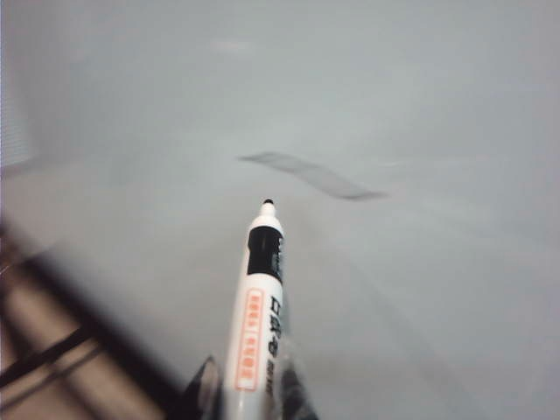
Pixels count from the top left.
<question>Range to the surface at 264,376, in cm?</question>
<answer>The camera is 9.1 cm from the surface at 264,376.</answer>
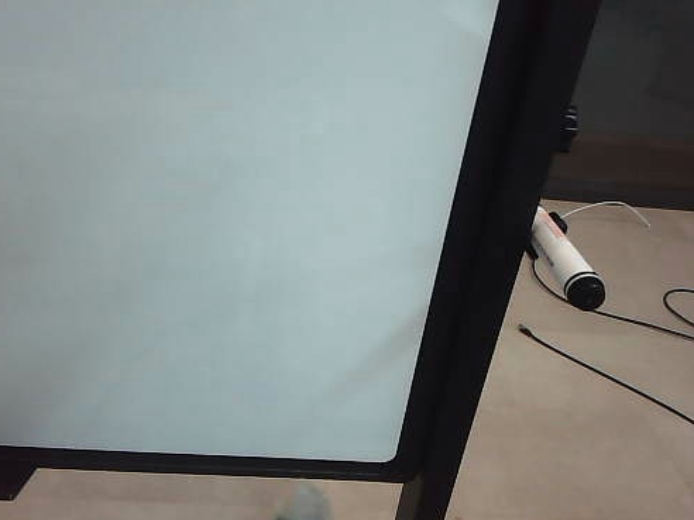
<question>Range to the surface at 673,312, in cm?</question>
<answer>The camera is 190.7 cm from the surface at 673,312.</answer>
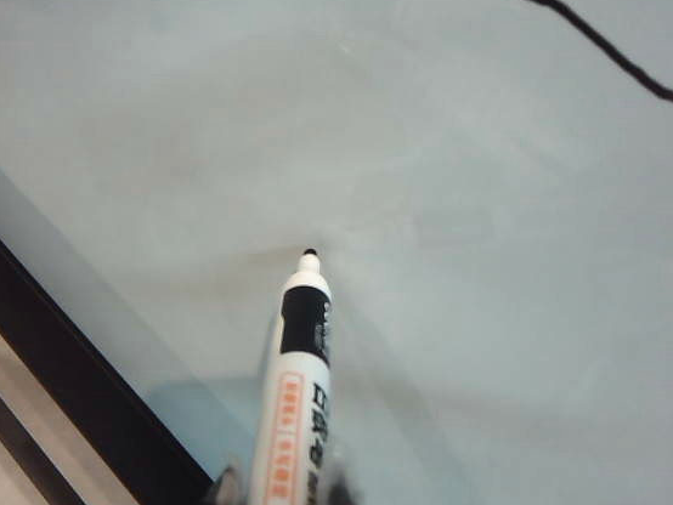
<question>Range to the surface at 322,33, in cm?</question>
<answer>The camera is 15.4 cm from the surface at 322,33.</answer>
